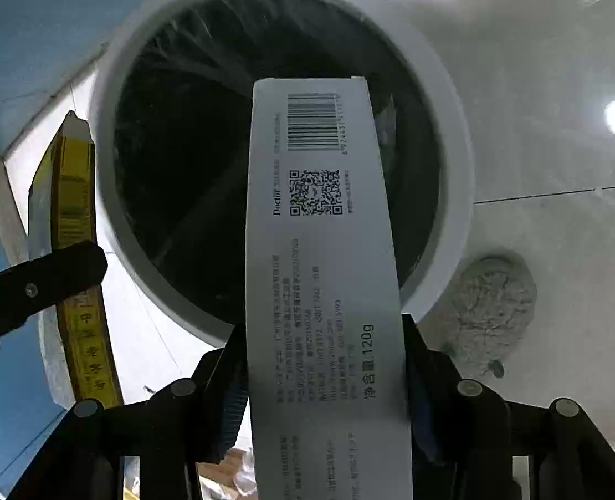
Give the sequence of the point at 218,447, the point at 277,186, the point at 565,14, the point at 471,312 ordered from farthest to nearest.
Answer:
the point at 471,312 → the point at 565,14 → the point at 277,186 → the point at 218,447

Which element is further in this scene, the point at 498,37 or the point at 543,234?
the point at 543,234

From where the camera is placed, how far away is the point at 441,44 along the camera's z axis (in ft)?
0.957

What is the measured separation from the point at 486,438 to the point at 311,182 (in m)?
0.095

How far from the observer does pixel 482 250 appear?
1.201 ft

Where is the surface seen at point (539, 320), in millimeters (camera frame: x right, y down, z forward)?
(304, 97, 367)

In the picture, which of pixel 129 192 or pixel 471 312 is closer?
pixel 129 192

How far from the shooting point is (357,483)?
8.4 cm

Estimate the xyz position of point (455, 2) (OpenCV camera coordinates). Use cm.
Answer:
(15.4, -26.1, 26.4)

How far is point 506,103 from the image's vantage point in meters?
0.291

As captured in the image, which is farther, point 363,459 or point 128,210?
point 128,210

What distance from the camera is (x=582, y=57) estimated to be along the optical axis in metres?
0.231

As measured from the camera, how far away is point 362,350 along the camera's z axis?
0.326 feet

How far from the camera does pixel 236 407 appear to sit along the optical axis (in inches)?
3.77

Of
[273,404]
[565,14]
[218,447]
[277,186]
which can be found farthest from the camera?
[565,14]

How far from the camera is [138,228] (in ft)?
0.818

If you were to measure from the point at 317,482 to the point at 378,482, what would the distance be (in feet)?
0.060

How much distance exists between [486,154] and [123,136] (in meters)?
0.352

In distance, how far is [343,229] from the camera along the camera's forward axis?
112 mm

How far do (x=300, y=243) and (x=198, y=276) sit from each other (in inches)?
7.04

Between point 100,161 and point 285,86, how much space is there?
16.8cm

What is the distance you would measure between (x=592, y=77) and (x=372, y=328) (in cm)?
38.0

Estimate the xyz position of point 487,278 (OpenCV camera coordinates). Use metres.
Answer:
(0.219, 0.037, 0.375)
